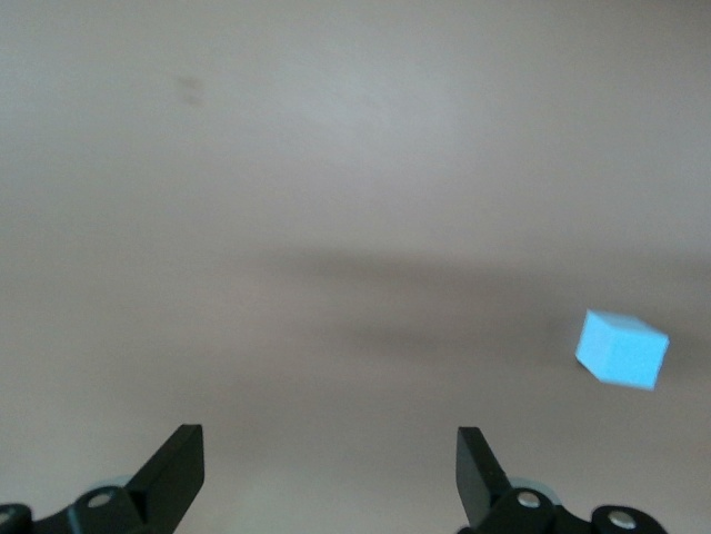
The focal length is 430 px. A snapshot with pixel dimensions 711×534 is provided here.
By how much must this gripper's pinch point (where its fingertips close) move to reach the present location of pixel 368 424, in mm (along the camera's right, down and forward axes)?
(22, 136, 394)

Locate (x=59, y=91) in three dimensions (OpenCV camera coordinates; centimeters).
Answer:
(-33.6, -20.2, 47.9)

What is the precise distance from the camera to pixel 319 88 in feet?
1.524

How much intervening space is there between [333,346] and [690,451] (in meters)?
0.475

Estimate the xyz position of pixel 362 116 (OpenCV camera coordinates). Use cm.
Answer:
(0.4, -17.0, 46.9)

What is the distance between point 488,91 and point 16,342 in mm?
657

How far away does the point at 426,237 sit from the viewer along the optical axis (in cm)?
49.7

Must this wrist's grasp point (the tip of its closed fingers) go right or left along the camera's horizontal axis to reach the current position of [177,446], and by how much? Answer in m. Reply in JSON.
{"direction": "left", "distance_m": 0.048}

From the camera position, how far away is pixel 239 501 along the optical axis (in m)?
0.597

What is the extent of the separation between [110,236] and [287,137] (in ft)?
0.811

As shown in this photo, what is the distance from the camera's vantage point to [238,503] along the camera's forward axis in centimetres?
59.9

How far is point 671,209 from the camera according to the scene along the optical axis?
1.562 feet

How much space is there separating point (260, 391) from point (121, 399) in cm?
19.0

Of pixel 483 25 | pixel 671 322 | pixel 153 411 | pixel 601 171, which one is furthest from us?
pixel 153 411

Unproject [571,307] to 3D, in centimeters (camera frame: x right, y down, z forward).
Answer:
(25.2, 4.2, 50.8)

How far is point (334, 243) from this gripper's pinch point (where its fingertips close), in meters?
0.354

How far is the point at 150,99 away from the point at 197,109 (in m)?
0.053

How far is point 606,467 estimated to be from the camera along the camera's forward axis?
0.557m

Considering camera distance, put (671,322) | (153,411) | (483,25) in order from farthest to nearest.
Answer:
1. (153,411)
2. (671,322)
3. (483,25)

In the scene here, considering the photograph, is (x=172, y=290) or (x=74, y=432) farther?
(x=74, y=432)

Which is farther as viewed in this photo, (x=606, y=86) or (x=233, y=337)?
(x=233, y=337)

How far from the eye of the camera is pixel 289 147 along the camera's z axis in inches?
18.93

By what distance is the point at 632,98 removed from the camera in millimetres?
451

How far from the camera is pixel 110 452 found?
23.16 inches

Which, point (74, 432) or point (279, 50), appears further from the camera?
point (74, 432)

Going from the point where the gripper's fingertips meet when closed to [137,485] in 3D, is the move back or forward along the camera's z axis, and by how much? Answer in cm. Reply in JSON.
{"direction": "back", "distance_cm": 5.0}

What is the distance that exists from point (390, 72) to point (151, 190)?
0.303 meters
